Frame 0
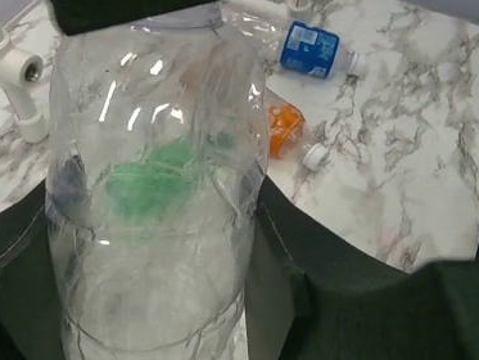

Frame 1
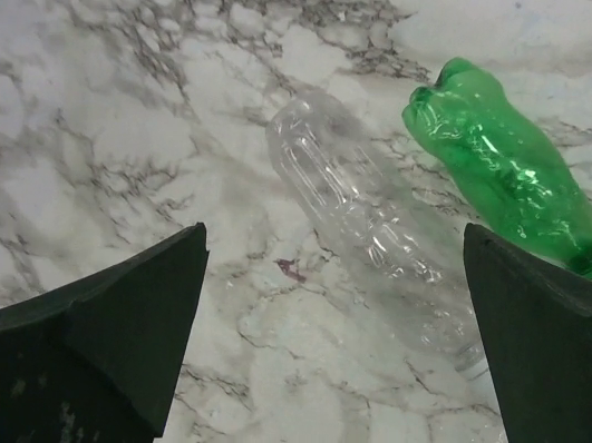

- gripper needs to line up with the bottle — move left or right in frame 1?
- Right
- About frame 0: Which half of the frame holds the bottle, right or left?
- Left
